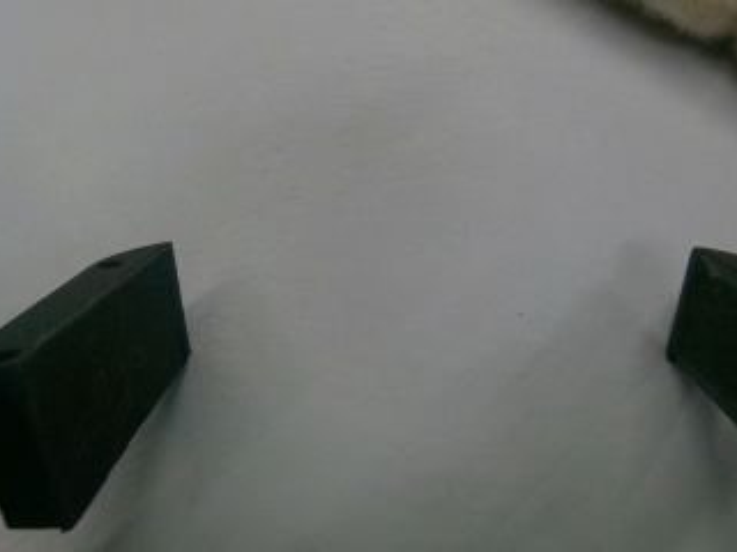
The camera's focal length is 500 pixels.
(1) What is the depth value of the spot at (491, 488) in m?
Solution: 0.087 meters.
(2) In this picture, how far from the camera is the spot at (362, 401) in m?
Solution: 0.094 meters.
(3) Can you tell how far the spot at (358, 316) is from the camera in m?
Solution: 0.101 meters.
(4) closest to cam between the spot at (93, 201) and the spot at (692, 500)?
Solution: The spot at (692, 500).
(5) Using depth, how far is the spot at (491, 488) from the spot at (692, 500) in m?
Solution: 0.036 meters.
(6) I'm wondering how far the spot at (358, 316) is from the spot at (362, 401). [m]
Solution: 0.017 meters.
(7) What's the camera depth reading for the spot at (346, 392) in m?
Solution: 0.094 meters.
